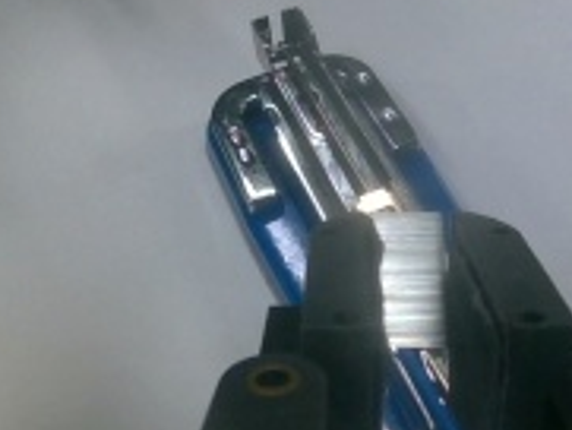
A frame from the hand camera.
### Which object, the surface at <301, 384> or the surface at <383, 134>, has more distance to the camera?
surface at <383, 134>

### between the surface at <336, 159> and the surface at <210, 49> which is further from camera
surface at <210, 49>

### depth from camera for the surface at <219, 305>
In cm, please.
19

